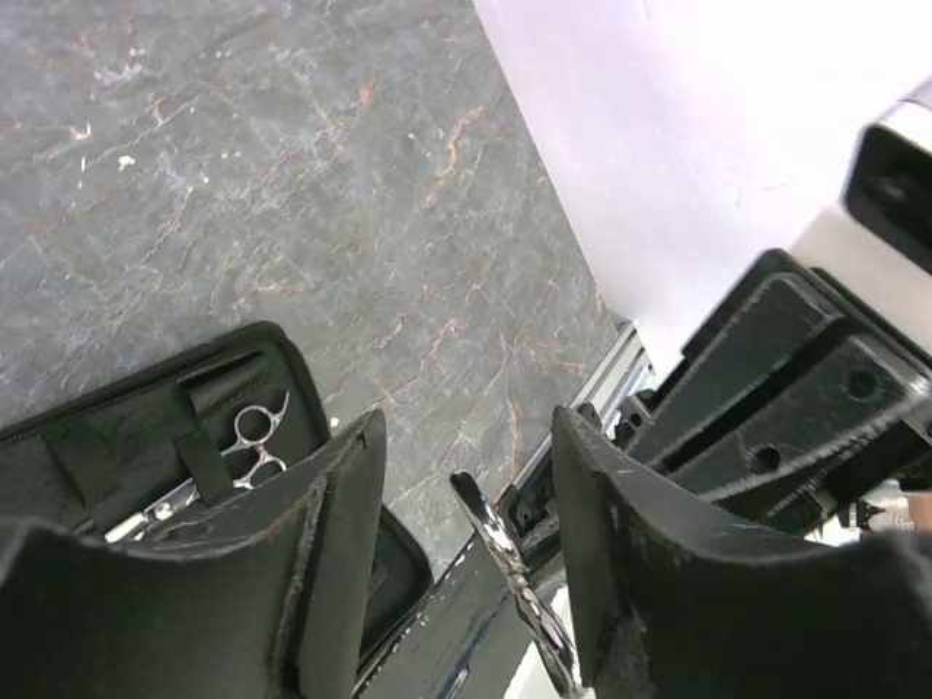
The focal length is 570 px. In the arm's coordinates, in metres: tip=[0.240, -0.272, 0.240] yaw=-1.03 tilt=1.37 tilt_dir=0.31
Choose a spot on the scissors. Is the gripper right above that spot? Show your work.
Scissors: pixel (131, 524)
Spot straight below the gripper: (152, 499)
Error right in the image ≈ -0.007 m
Error up in the image ≈ -0.012 m
Image right, in the arm's axes = (cos(yaw), sin(yaw)) = (cos(-1.03), sin(-1.03)) = (0.515, -0.857)
Image up, in the arm's axes = (-sin(yaw), cos(yaw)) = (0.857, 0.515)
Move = error right × image right + error up × image up = -0.007 × (0.515, -0.857) + (-0.012) × (0.857, 0.515) = (-0.014, 0.000) m
Goal = tip + move = (0.240, -0.272) + (-0.014, 0.000) = (0.226, -0.272) m
Distance to move = √((-0.014)² + 0.000²) = 0.014 m
Lined up (within 0.02 m)? 0.014 < 0.02, so yes
